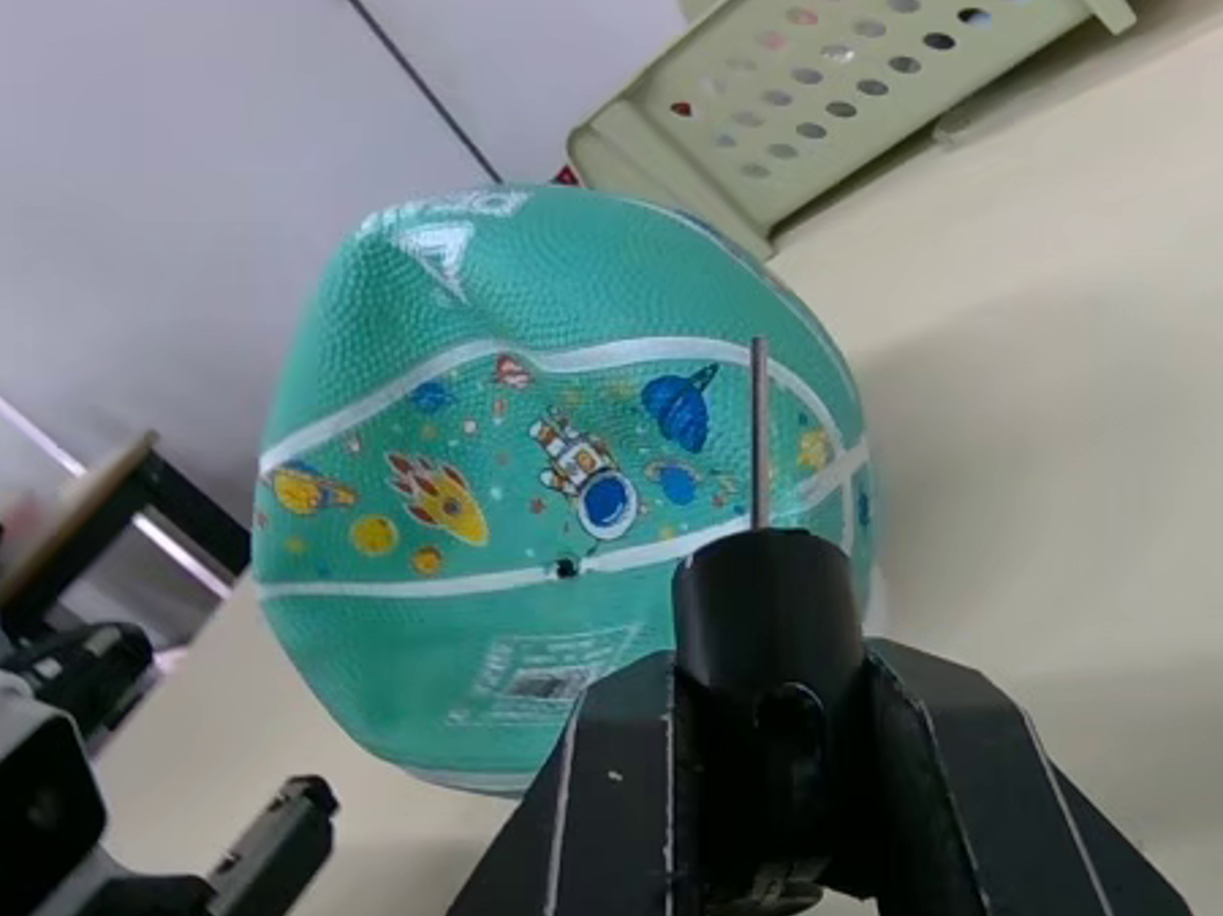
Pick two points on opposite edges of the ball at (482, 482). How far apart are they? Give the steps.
Real span ≈ 17.2 cm
Edges: (261, 603), (803, 308)
Span in the image = √((803 - 261)² + (603 - 308)²) = 617 px
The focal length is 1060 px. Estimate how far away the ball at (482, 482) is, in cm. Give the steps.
Depth = focal length · real span / span in the image = 1060 · 17.2 / 617 = 29.5 cm
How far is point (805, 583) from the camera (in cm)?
9.1
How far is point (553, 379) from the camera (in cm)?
26.1
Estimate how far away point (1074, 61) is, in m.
0.490
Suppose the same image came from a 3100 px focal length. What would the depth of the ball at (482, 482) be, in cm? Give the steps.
Depth = focal length · real span / span in the image = 3100 · 17.2 / 617 = 86.4 cm
